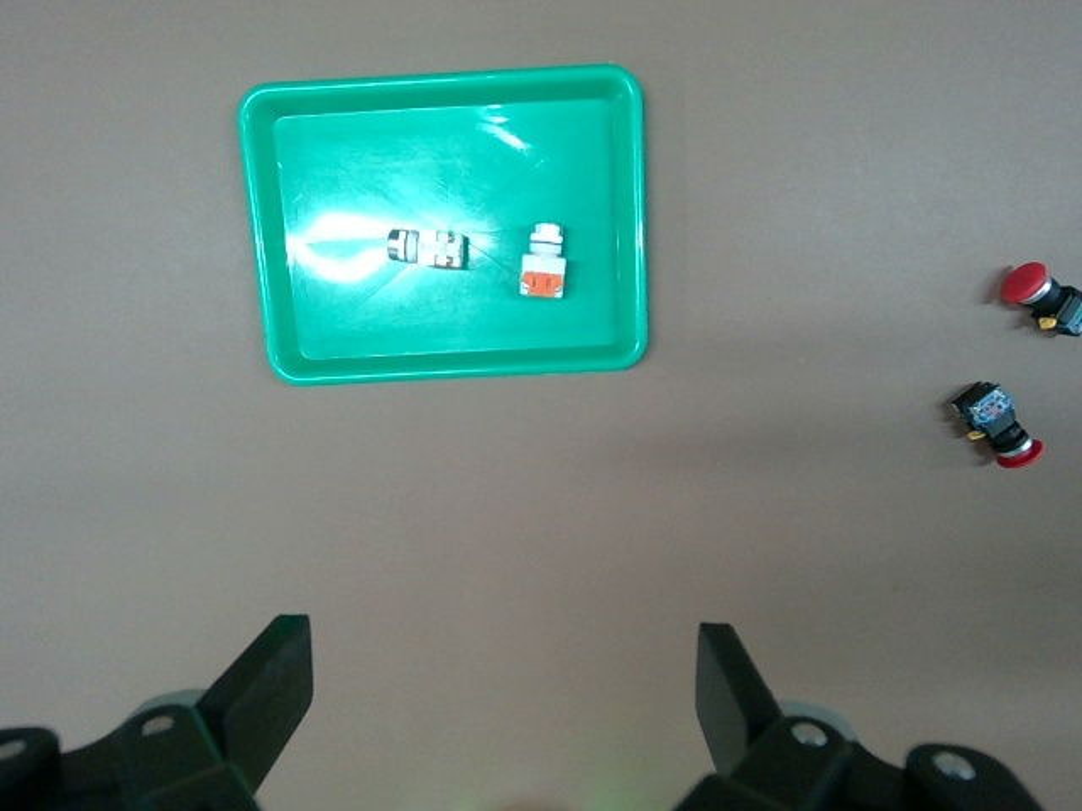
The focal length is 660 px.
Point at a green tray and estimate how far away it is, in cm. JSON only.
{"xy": [271, 220], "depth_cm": 57.0}
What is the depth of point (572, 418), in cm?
61.3
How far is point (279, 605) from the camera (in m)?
0.648
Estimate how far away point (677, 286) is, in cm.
59.1
